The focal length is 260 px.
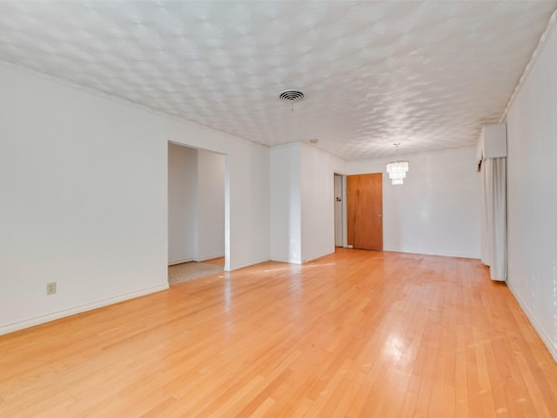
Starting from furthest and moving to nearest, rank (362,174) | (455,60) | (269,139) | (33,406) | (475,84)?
(362,174) → (269,139) → (475,84) → (455,60) → (33,406)

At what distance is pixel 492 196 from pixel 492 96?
4.87 ft

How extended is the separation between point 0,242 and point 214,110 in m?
2.68

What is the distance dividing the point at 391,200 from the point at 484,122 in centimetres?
293

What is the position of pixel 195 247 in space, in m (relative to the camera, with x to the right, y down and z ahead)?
(-1.88, 0.85, 5.86)

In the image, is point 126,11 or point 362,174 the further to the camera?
point 362,174

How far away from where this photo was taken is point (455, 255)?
6.14 meters

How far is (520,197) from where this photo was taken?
314cm

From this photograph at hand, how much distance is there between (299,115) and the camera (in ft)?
12.6

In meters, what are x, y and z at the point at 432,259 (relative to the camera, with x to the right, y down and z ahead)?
(3.31, 1.10, 5.83)

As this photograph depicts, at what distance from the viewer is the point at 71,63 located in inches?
96.1

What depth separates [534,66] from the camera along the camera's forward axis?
2.47 metres

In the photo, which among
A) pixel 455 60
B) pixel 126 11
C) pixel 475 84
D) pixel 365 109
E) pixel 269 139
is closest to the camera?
pixel 126 11

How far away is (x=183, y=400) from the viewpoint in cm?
158

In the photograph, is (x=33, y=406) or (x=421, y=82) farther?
(x=421, y=82)

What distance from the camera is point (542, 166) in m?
2.35

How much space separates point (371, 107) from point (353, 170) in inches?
158

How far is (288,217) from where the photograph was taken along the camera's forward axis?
565cm

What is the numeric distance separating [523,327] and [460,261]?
10.9ft

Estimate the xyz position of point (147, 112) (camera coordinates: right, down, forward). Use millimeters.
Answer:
(-1782, -1313, 3513)

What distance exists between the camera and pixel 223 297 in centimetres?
344

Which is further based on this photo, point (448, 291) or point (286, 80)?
point (448, 291)

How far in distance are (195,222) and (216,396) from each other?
15.0 feet
